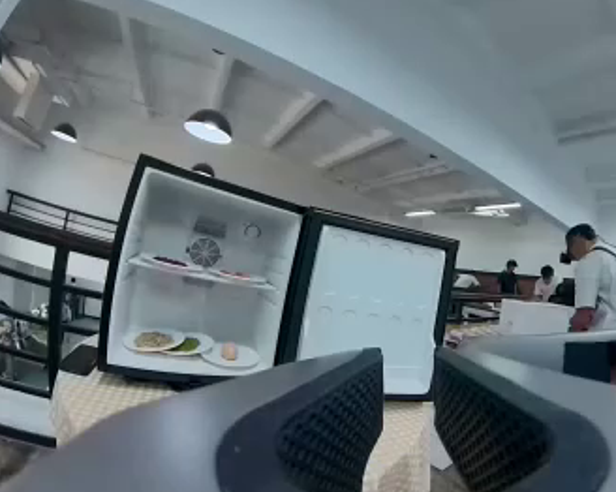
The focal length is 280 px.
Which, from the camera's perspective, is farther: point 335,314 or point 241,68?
point 241,68

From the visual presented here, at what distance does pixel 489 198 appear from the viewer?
13.499 ft

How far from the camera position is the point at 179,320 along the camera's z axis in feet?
2.728

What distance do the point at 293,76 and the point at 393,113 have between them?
72.1 cm

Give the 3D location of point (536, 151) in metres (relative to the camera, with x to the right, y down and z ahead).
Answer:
(2.774, -1.157, 2.619)

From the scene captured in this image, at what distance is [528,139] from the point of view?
2.540 metres

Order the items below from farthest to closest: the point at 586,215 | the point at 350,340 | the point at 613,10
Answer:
the point at 586,215 > the point at 613,10 > the point at 350,340

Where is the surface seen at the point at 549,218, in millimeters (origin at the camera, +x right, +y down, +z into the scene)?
(3237, -294, 2930)

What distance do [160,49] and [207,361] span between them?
4.182 metres

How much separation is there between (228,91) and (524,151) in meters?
4.204

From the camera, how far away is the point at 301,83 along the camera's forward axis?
5.414 ft

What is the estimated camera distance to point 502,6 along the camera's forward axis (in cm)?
160.2

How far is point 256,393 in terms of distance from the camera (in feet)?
0.259

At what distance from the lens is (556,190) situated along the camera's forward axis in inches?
112.79

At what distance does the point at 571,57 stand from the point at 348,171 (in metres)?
3.998

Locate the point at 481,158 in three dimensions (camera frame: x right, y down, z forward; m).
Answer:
(1.574, -0.803, 2.196)

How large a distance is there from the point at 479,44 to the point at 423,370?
3193 millimetres

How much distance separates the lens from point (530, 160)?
8.419ft

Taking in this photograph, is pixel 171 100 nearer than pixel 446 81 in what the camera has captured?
No

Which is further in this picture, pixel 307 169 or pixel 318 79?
pixel 307 169

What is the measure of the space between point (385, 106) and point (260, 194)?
147.8 cm

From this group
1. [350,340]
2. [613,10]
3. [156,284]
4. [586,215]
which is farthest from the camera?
[586,215]

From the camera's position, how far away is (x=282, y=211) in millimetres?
723
